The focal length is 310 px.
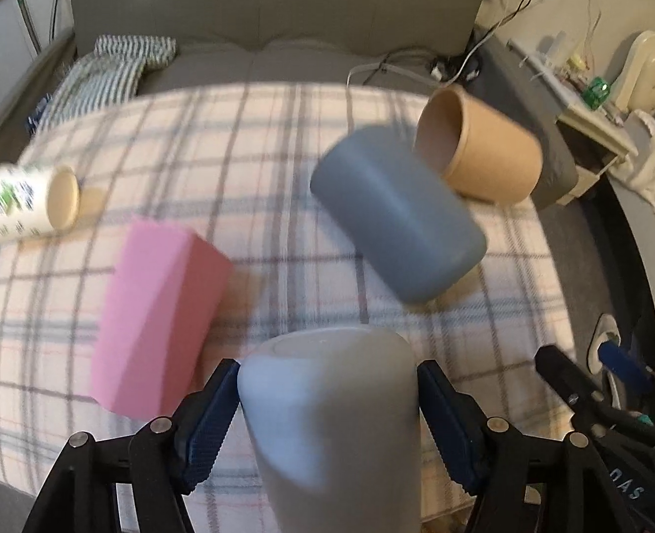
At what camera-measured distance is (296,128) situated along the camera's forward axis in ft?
0.841

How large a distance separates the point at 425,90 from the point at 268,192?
2.145 feet

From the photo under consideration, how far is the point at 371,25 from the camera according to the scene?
0.620 meters

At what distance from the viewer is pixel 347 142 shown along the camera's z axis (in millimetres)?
166

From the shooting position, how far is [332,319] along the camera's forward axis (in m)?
0.191

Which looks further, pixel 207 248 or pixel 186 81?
pixel 186 81

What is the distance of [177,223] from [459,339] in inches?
8.62

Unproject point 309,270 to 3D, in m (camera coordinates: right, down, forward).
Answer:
(-0.012, 0.003, 0.202)

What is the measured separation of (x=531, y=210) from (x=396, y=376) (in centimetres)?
27.2

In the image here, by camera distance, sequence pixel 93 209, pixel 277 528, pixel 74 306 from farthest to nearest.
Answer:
1. pixel 93 209
2. pixel 74 306
3. pixel 277 528

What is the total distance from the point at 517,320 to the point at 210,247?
22.7 cm

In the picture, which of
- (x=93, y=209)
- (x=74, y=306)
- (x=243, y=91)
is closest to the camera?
(x=74, y=306)

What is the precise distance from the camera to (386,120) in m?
0.279

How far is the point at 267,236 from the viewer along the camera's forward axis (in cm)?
20.9

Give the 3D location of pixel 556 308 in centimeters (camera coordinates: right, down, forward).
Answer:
(21.1, 3.5, 22.0)

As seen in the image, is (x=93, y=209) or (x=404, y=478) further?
(x=93, y=209)

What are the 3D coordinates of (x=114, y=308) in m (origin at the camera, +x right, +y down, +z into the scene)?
(-0.103, 0.018, 0.120)

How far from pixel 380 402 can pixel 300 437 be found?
27mm

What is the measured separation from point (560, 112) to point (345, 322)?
91.1cm

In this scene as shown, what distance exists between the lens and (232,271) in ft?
0.639

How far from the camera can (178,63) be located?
597 millimetres

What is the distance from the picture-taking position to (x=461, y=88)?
70.8 centimetres

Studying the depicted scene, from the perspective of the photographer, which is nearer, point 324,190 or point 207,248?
point 207,248
